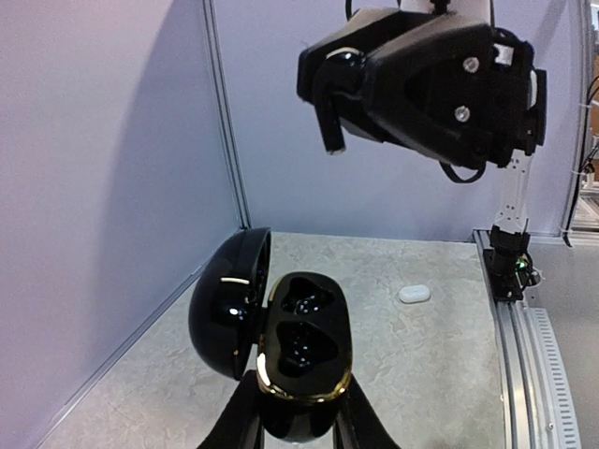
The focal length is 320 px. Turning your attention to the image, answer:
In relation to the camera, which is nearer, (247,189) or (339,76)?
(339,76)

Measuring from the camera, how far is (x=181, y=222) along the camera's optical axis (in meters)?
0.795

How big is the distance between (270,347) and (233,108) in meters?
0.950

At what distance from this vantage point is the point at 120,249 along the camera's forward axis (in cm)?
61.0

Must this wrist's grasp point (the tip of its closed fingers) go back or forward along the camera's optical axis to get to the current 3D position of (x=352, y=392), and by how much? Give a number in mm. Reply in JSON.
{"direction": "back", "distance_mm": 17}

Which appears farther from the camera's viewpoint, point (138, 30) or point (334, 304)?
point (138, 30)

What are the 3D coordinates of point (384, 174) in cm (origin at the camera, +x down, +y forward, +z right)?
(-12.7, 85.2, 24.1)

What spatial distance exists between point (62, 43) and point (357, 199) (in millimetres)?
833

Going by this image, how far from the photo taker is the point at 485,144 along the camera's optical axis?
127 mm

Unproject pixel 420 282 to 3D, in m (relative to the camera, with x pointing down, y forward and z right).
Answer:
(0.139, 0.666, 0.276)

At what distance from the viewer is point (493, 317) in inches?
20.72

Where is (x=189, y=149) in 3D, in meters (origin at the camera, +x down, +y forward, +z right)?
(-0.192, 0.812, -0.288)

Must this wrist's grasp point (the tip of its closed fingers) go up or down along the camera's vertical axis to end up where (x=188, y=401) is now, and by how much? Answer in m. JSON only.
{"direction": "down", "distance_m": 0.251}

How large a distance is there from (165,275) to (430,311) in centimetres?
62.0

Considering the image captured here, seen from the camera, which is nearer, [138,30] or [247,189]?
[138,30]

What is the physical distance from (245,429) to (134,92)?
0.733 metres

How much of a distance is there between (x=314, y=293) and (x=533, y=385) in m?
0.526

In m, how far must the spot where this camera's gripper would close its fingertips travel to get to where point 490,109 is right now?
0.140

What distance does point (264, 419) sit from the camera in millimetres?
70

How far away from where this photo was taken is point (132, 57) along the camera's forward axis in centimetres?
58.7

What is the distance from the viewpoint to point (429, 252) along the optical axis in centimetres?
77.2

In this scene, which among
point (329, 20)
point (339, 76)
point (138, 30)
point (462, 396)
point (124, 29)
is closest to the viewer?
point (339, 76)

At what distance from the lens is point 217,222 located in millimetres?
952

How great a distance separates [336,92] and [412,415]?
469 millimetres

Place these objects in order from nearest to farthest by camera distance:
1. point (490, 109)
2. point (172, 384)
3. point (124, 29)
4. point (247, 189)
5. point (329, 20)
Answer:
point (490, 109) → point (172, 384) → point (124, 29) → point (329, 20) → point (247, 189)

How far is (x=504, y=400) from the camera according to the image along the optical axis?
0.364 metres

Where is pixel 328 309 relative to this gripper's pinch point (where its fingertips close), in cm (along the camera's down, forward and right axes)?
(-2.8, -0.6, 0.8)
